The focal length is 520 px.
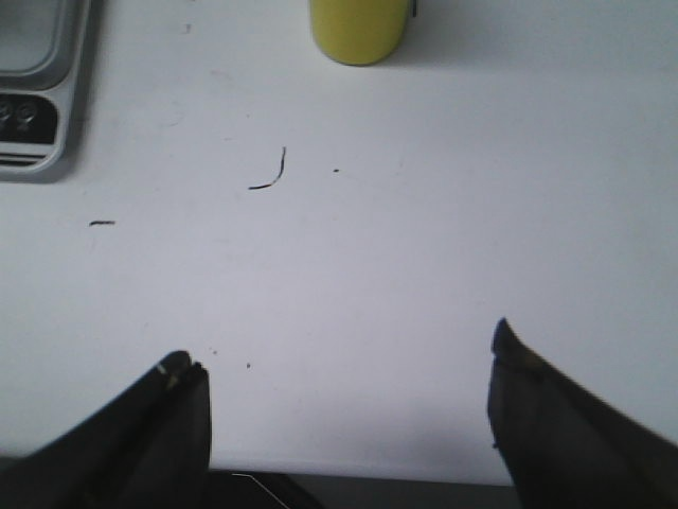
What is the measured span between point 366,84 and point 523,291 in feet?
0.550

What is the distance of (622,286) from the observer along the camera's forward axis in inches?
12.41

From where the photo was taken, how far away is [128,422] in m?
0.083

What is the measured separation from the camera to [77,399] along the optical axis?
0.296 metres

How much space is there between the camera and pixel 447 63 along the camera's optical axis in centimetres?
35.6

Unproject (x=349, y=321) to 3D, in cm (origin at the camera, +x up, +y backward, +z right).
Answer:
(-4.7, -30.9, 0.8)

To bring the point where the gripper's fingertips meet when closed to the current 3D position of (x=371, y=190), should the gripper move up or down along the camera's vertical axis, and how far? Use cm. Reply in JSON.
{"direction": "up", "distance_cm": 6.5}

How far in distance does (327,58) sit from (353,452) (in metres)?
0.249

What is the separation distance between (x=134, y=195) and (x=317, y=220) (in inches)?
4.56

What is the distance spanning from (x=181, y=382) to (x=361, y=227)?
0.233 metres

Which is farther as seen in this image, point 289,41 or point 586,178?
point 289,41

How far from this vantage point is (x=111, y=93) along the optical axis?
1.134 feet

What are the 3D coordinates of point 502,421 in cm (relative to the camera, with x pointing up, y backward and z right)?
(-3.7, -10.8, 3.4)

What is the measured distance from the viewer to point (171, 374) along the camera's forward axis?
0.098m

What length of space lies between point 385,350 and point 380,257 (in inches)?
2.20

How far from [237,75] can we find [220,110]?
0.091 ft

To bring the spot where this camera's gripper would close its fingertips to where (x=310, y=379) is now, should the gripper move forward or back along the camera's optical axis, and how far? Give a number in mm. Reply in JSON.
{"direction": "forward", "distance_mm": 184}

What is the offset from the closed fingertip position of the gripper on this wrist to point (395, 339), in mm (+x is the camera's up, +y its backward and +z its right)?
(-25, -190, 32)

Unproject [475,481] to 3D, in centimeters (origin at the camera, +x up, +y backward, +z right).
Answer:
(-13.0, -28.7, 7.6)

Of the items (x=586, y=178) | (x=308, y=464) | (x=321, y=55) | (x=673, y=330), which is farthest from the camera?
(x=321, y=55)

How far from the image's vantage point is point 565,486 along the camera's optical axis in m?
0.082

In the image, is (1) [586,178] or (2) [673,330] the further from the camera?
(1) [586,178]

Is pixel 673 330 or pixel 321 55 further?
pixel 321 55

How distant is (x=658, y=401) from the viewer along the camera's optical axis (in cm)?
29.8

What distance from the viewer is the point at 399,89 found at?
13.77 inches

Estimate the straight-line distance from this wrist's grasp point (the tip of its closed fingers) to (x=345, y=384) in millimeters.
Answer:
189

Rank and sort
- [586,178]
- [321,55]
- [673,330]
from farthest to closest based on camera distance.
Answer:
[321,55] > [586,178] > [673,330]
